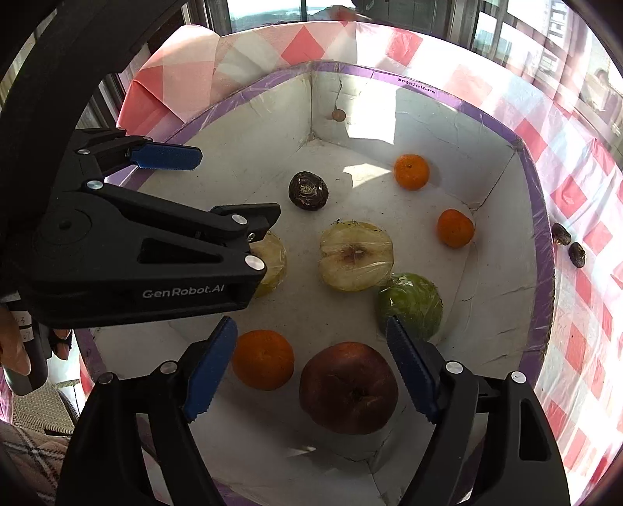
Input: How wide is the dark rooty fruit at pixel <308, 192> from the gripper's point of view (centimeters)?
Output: 4.0
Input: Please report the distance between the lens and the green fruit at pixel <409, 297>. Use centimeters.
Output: 16.5
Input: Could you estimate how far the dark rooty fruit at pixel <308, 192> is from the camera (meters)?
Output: 0.226
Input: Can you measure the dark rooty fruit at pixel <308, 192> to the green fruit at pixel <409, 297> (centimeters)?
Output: 13.4
